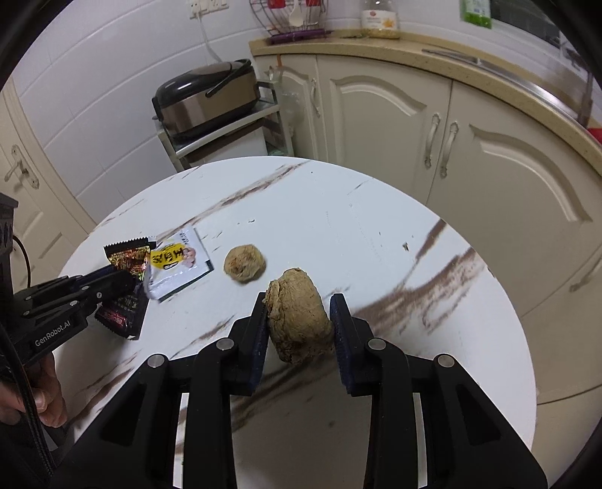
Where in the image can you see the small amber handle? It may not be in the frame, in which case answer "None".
None

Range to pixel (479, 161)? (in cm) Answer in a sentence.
It's 35 cm away.

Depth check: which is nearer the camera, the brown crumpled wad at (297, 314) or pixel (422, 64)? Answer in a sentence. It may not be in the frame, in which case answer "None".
It's the brown crumpled wad at (297, 314).

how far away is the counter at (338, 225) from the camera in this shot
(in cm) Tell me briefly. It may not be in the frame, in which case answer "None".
18 cm or so.

